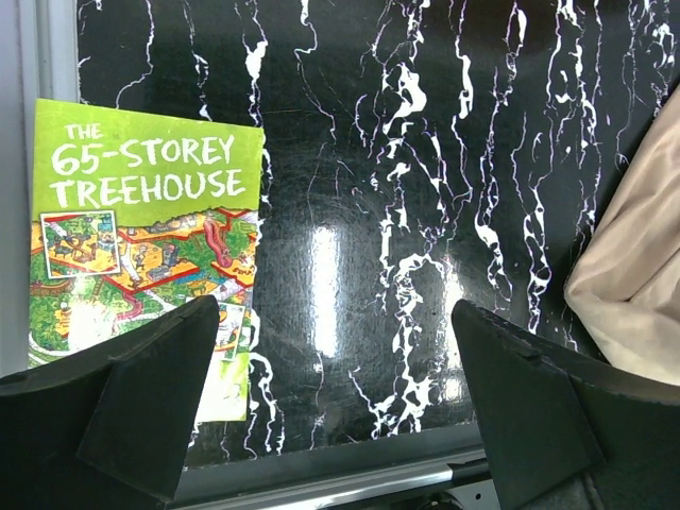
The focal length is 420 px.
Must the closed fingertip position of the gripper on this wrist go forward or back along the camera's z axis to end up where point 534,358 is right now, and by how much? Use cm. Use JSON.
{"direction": "back", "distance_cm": 5.4}

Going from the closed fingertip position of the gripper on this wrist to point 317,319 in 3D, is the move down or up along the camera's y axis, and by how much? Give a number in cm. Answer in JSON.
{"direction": "down", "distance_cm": 2.8}

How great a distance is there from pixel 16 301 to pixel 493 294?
36.1 centimetres

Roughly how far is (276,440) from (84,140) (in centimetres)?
24.9

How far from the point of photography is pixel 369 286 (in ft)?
1.109

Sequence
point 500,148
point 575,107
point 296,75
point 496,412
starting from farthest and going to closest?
1. point 575,107
2. point 500,148
3. point 296,75
4. point 496,412

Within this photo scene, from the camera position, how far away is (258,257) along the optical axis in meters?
0.306

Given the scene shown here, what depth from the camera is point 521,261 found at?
0.387m

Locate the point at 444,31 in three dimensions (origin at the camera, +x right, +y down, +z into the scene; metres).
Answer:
(0.086, -0.189, 0.341)

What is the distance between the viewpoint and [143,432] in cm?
9.3

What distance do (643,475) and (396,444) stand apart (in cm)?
33.3

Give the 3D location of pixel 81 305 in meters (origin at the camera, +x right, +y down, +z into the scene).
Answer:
(-0.157, 0.028, 0.248)

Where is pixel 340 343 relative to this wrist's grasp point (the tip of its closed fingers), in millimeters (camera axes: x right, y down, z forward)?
(1, 49, 185)

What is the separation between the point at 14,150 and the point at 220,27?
152mm

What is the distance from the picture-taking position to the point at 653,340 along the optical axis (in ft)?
1.243

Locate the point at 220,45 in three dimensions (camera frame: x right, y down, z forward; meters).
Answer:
(-0.084, -0.148, 0.285)

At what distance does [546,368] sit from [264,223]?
0.803 feet

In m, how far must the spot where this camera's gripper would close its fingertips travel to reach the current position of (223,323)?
0.149

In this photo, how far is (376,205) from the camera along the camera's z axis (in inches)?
13.15

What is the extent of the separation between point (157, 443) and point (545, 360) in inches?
3.69

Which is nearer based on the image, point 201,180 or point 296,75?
point 201,180

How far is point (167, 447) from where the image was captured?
0.348 feet

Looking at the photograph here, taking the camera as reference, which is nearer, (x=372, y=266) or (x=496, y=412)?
(x=496, y=412)

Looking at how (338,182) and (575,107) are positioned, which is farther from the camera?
(575,107)

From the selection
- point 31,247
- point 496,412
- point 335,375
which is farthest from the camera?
point 335,375

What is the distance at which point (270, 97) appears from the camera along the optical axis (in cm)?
29.9

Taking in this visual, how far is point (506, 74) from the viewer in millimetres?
364
